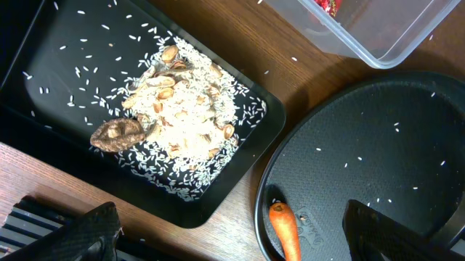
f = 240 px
**The carrot: left or right of the hand?**
Right.

**Work out how far left or right the shallow black tray at (59, 145) is from the claw. Measure in inches.**
About 7.5 inches left, I think.

**From the tips of the fingers, how far forward along the approach axis is the carrot (inches)?**
Approximately 6.5 inches.

**Is the shallow black tray at (59, 145) beyond where the jaws end up after a 10 inches advance along their pointing direction? Return a boolean.**
False

